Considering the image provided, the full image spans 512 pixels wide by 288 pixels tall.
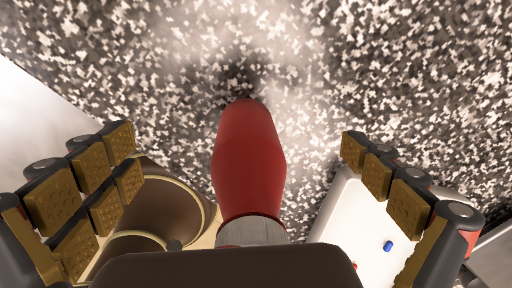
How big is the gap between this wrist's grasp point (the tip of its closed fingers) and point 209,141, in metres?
0.112

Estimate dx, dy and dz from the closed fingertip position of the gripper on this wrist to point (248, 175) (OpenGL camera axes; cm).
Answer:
(0.6, -1.5, 3.0)

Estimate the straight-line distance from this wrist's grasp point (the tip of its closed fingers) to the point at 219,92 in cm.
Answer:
10.2

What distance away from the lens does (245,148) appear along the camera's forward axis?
15.6cm

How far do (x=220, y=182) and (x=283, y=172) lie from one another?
41 mm

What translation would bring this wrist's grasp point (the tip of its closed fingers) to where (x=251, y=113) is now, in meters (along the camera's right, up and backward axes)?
(0.006, 0.027, -0.040)

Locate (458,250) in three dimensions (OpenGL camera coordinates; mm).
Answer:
(66, -35, -83)

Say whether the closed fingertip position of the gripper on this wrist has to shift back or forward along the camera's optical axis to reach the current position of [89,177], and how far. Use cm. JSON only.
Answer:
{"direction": "back", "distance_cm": 5.4}

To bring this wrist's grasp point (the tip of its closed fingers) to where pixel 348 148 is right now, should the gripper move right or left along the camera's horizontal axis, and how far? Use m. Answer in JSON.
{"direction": "right", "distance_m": 0.067}

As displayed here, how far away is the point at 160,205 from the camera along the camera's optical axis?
3.344 feet

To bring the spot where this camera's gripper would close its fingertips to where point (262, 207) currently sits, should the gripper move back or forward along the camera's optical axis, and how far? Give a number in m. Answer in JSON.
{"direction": "back", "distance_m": 0.047}

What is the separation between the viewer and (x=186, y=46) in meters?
0.233

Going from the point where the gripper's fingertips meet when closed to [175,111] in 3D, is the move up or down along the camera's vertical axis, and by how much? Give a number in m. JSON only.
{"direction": "up", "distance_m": 0.035}

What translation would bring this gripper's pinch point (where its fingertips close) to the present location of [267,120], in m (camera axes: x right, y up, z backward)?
(0.019, 0.021, -0.041)

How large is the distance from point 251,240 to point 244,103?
6.12 inches

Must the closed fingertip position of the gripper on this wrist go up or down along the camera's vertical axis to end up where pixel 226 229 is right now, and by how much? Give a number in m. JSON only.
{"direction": "down", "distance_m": 0.034}

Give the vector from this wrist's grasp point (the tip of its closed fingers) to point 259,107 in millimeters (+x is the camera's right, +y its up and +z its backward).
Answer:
(13, 35, -64)

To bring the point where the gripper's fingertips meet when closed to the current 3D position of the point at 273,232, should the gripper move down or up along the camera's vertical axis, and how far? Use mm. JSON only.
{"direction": "down", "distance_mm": 34}

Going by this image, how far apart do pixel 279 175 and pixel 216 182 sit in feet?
0.124

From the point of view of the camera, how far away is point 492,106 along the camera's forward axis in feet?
0.897
